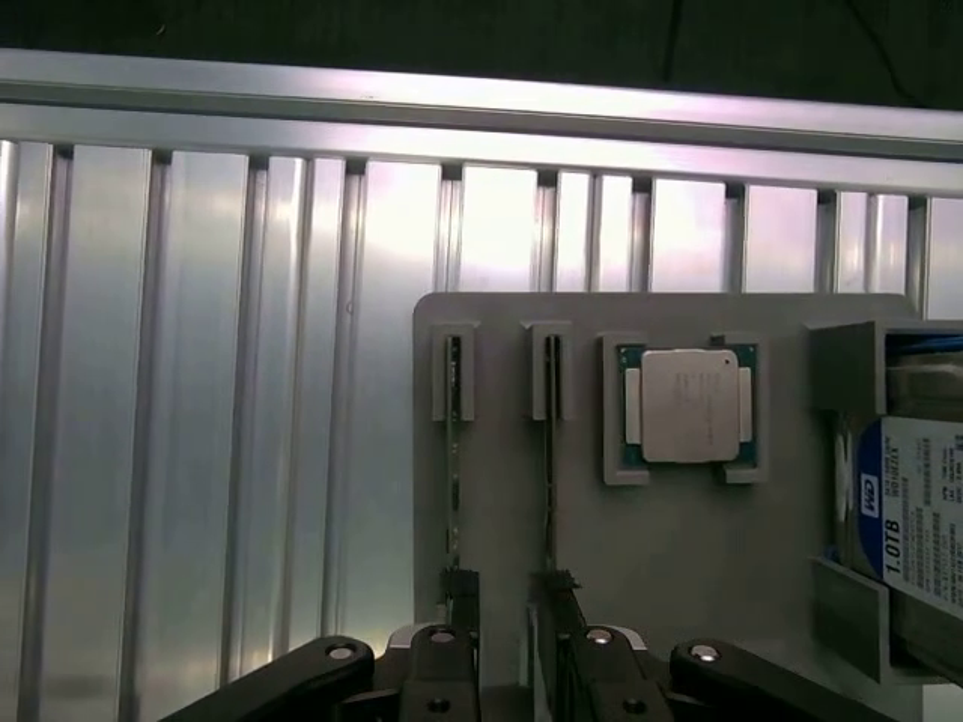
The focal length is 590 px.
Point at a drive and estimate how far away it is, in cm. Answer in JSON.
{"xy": [920, 519], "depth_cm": 19.0}
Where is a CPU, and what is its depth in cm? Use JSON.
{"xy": [689, 405], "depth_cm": 22.4}
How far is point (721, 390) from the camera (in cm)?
22.5
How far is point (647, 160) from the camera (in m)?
0.248
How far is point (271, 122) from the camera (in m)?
0.244
